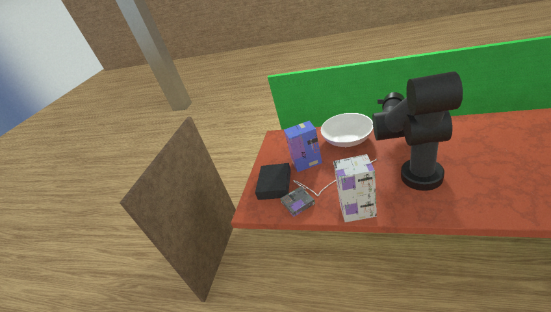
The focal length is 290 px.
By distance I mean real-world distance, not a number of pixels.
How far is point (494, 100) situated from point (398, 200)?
780 mm

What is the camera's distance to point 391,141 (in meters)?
1.057

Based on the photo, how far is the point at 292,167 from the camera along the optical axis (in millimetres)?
1075

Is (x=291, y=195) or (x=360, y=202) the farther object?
(x=291, y=195)

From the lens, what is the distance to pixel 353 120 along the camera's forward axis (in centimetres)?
116.5

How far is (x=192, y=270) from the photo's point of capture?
4.334ft

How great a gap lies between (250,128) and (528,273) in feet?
6.553

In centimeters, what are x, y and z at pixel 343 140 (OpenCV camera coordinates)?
(26.2, -6.1, 112.3)

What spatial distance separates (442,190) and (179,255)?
1024 millimetres

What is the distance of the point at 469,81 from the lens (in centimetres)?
120.7

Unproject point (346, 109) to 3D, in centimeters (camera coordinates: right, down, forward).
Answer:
(34.4, -22.5, 140.9)

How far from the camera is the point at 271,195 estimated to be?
37.91 inches

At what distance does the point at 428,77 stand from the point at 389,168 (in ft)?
1.174

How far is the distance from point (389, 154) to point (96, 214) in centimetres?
208.8

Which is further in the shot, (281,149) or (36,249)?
(36,249)

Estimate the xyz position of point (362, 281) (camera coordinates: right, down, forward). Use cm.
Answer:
(39.0, 56.1, 130.1)

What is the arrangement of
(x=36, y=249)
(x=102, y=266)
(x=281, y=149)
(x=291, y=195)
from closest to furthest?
(x=291, y=195) → (x=281, y=149) → (x=102, y=266) → (x=36, y=249)

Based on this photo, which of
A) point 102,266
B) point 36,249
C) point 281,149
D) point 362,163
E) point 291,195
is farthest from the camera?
point 36,249

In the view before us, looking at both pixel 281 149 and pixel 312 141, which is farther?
pixel 281 149

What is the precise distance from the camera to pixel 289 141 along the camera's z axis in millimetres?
966

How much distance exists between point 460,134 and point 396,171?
28.4cm

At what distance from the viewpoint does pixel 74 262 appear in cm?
181.5

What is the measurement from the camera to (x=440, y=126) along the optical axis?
733mm
